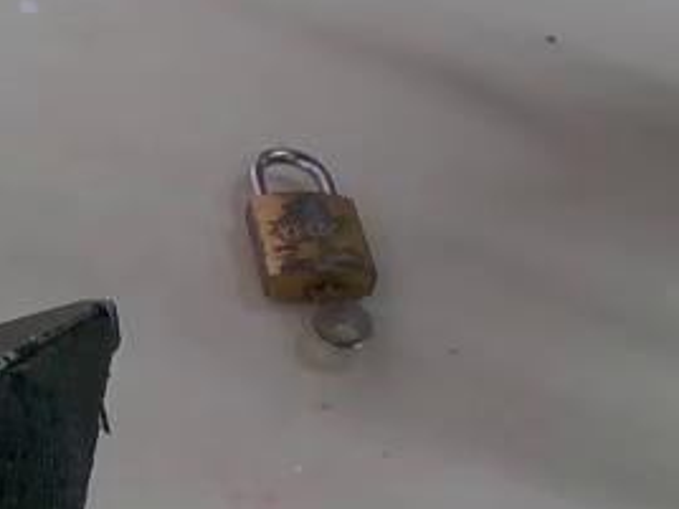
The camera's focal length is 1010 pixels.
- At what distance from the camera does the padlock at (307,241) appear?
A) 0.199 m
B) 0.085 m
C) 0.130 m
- A
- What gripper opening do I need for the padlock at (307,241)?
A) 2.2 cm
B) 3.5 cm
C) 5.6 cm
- A
